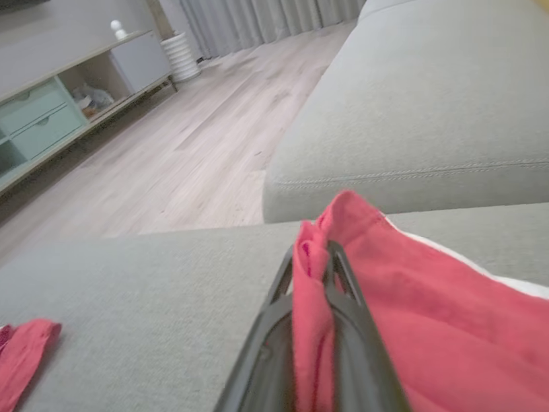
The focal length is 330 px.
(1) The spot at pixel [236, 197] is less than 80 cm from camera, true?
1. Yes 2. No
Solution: 2
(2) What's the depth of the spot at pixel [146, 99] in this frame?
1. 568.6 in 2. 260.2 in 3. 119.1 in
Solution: 3
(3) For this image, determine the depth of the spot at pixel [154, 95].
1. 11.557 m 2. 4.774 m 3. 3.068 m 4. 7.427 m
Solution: 3
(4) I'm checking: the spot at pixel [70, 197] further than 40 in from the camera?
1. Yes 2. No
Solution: 1
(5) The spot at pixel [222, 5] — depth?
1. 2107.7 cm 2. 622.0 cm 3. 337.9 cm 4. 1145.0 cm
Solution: 3
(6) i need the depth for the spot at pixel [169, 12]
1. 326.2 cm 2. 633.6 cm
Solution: 1
